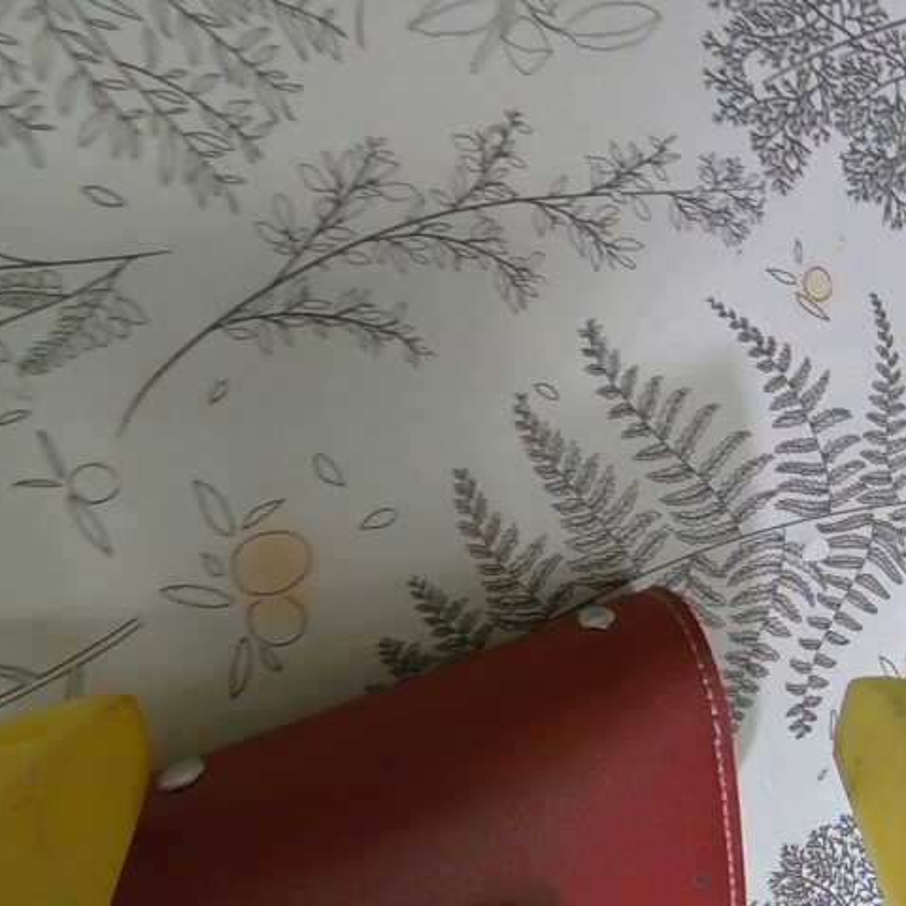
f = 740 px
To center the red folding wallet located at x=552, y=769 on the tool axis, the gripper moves 10 millimeters to the right and 23 millimeters down.
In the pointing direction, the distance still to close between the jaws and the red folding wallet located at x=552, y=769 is 13 millimeters.
